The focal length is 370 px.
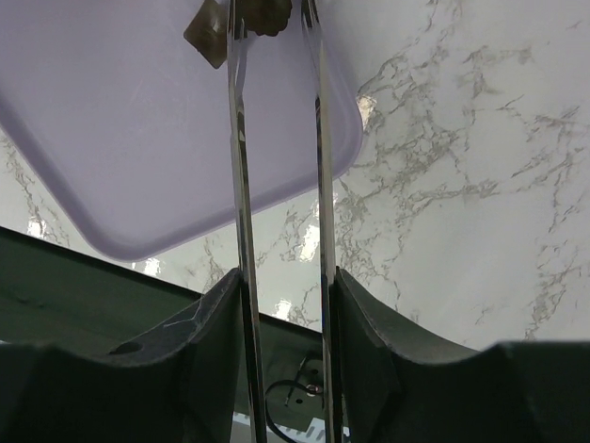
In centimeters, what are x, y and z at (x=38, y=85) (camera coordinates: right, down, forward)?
(-17.1, -9.1, 24.2)

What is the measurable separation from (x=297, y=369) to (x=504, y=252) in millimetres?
197

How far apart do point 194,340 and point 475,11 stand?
233 millimetres

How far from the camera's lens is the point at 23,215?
0.944ft

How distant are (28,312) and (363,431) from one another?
0.349 m

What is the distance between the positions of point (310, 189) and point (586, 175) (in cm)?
18.4

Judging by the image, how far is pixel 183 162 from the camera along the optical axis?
257 millimetres

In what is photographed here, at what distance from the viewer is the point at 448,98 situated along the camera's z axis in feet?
0.755

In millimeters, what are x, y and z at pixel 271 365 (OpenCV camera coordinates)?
(-21, 128, 327)

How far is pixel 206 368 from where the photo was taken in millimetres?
79

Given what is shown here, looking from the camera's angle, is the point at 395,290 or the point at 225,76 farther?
the point at 395,290

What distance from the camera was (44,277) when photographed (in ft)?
1.008

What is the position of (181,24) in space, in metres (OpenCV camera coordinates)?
(-0.069, -0.119, 0.221)

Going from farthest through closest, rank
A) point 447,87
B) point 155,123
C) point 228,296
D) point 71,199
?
point 71,199, point 155,123, point 447,87, point 228,296

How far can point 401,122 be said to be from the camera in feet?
0.781

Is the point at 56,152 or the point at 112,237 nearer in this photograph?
the point at 56,152

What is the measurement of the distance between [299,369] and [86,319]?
0.194m

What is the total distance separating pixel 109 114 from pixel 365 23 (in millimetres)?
176

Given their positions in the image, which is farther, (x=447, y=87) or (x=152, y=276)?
(x=152, y=276)

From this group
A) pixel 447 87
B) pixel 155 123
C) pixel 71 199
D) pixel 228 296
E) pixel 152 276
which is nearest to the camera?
pixel 228 296

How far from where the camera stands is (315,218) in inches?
10.65

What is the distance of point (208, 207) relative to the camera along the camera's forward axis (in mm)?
270

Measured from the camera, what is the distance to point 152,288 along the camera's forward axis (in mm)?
306
